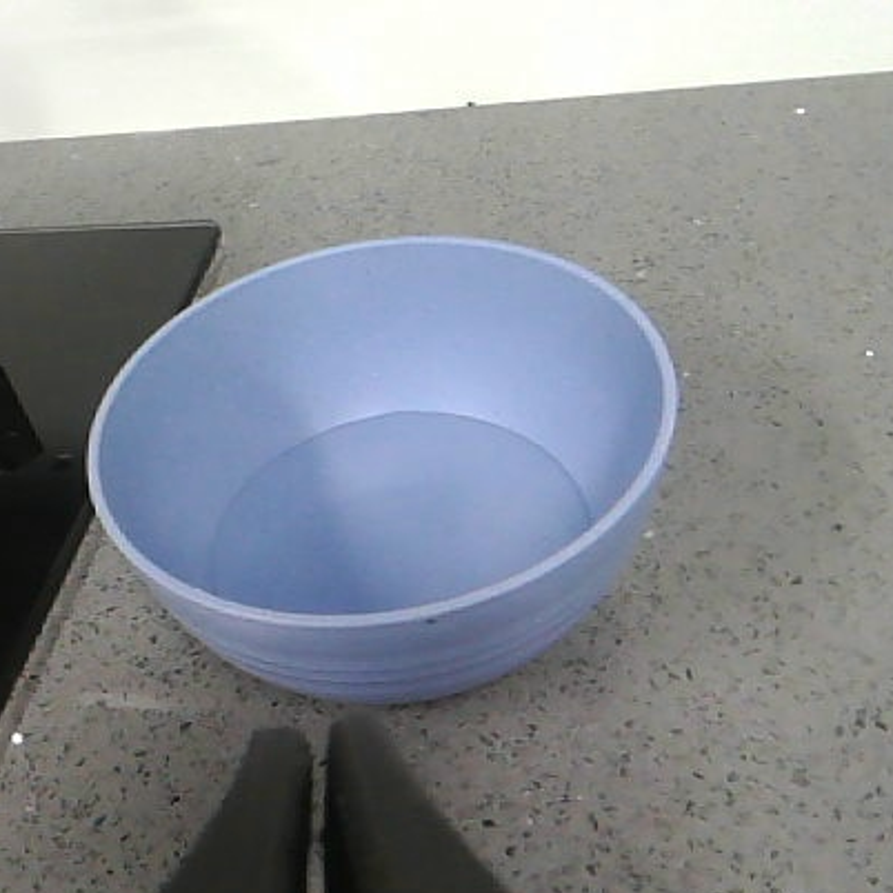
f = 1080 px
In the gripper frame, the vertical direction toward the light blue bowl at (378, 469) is down.
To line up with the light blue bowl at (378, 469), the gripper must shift right.
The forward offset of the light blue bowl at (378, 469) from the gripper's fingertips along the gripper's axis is 22.9 cm.
